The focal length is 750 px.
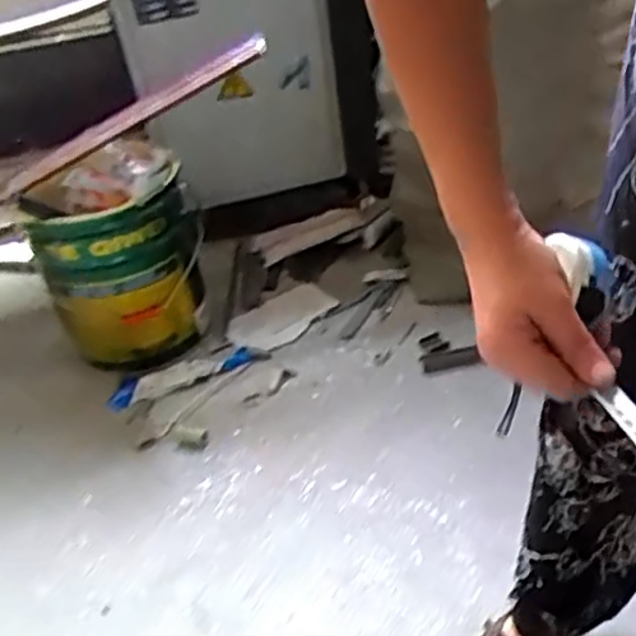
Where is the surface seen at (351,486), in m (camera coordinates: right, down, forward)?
(0.051, 0.261, 1.153)

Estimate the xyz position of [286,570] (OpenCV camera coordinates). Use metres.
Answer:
(-0.045, 0.353, 1.039)

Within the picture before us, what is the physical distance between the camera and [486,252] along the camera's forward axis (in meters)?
0.456

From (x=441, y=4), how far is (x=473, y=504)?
0.797 meters

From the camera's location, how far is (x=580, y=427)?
0.634 m

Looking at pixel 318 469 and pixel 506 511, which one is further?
pixel 318 469

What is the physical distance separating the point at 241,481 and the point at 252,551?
0.143 meters

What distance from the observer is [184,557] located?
109.1 cm

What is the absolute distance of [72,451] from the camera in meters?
1.297

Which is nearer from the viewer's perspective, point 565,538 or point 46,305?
point 565,538

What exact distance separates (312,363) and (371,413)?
0.569ft

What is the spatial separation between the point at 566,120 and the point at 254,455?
76.9cm

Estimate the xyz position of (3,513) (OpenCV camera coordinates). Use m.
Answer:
(-0.491, 0.306, 1.193)

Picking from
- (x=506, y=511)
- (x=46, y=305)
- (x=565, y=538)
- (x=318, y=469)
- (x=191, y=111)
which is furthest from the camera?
(x=46, y=305)

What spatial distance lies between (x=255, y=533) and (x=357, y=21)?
3.399 ft

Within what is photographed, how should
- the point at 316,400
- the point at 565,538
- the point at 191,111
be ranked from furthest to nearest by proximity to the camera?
the point at 191,111 → the point at 316,400 → the point at 565,538

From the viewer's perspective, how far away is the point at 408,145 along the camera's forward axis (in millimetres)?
1511

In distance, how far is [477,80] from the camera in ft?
1.502

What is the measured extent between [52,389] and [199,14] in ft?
2.448

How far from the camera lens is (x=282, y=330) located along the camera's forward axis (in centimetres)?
147.5

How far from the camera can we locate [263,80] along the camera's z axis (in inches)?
60.66

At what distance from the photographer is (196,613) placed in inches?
39.82

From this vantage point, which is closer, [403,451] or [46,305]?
[403,451]
